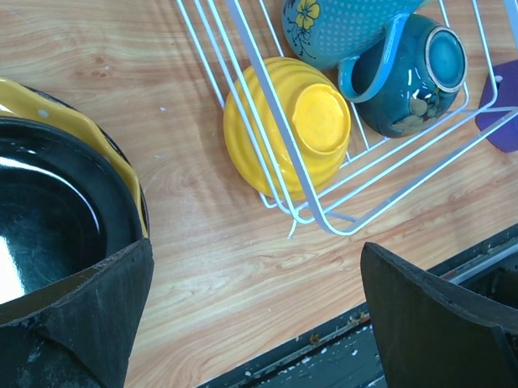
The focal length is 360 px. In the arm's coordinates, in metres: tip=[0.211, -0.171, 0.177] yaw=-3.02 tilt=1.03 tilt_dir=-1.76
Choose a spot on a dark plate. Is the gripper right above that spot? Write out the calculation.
Dark plate: pixel (19, 212)
Where the gripper would land: (163, 236)
Error right in the image ≈ -0.098 m
Error up in the image ≈ 0.015 m
Image right, in the arm's axes = (cos(yaw), sin(yaw)) = (cos(-3.02), sin(-3.02)) = (-0.993, -0.121)
Image up, in the arm's axes = (-sin(yaw), cos(yaw)) = (0.121, -0.993)
Move = error right × image right + error up × image up = -0.098 × (-0.993, -0.121) + 0.015 × (0.121, -0.993) = (0.099, -0.003) m
New position = tip + move = (0.211, -0.171) + (0.099, -0.003) = (0.310, -0.174) m
Length of the move = √(0.099² + (-0.003)²) = 0.099 m
Lined up (within 0.02 m)? 0.099 ≥ 0.02, so no
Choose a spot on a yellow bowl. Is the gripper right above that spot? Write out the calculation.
Yellow bowl: pixel (314, 104)
Where the gripper would land: (163, 236)
Error right in the image ≈ 0.094 m
Error up in the image ≈ 0.103 m
Image right, in the arm's axes = (cos(yaw), sin(yaw)) = (cos(-3.02), sin(-3.02)) = (-0.993, -0.121)
Image up, in the arm's axes = (-sin(yaw), cos(yaw)) = (0.121, -0.993)
Move = error right × image right + error up × image up = 0.094 × (-0.993, -0.121) + 0.103 × (0.121, -0.993) = (-0.081, -0.114) m
New position = tip + move = (0.211, -0.171) + (-0.081, -0.114) = (0.130, -0.285) m
Length of the move = √((-0.081)² + (-0.114)²) = 0.140 m
Lined up (within 0.02 m)? 0.140 ≥ 0.02, so no
